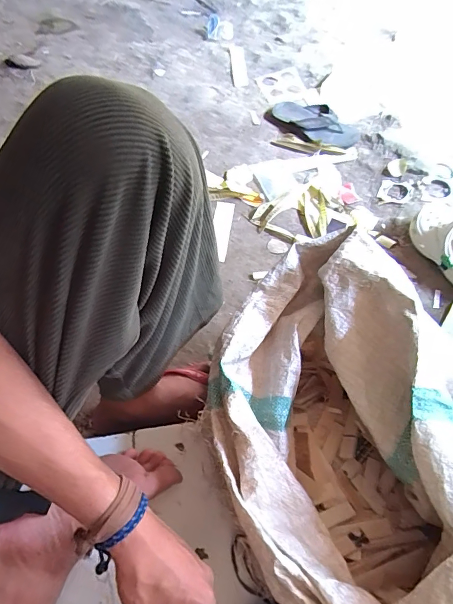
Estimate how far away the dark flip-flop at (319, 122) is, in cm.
112.5
